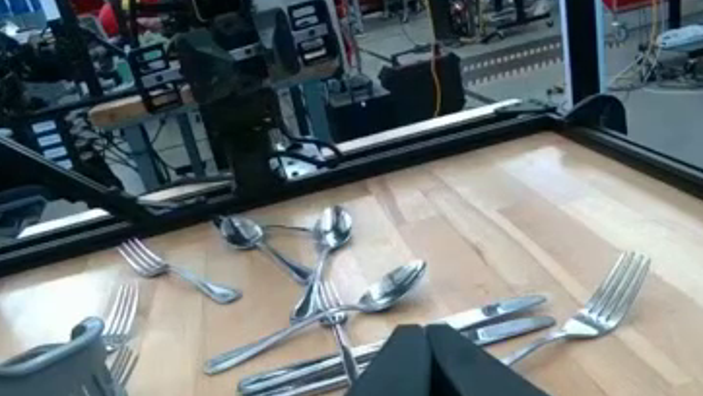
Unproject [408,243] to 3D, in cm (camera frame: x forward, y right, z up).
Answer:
(56.8, 5.2, -4.2)

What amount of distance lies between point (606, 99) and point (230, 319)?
19.79 inches

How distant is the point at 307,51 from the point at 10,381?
0.48 metres

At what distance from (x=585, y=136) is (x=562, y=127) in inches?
2.06

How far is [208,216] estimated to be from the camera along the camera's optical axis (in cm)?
75.0

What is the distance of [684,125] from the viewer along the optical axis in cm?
323.6

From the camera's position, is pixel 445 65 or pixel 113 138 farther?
pixel 445 65

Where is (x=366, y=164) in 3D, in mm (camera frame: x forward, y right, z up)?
(771, 18, 40)

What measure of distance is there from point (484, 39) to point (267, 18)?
16.770 feet

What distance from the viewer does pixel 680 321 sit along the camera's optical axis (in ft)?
1.24

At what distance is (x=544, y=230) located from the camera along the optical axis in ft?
1.75

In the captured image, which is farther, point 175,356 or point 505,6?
point 505,6

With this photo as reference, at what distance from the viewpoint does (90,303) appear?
60.3 centimetres

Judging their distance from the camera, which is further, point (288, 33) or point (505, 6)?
point (505, 6)

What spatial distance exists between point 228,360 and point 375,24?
5267 millimetres

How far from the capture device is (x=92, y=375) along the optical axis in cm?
18.6

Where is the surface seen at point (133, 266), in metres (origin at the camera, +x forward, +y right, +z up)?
(0.664, -0.229, -0.073)

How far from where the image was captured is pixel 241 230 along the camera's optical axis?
64.7cm

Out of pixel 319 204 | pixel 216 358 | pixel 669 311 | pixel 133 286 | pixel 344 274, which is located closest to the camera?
pixel 669 311

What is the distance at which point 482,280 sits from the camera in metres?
0.48

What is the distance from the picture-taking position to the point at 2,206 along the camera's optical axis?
229.7 cm

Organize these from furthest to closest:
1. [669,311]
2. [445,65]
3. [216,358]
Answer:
[445,65] > [216,358] > [669,311]

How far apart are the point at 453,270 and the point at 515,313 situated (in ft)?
0.29
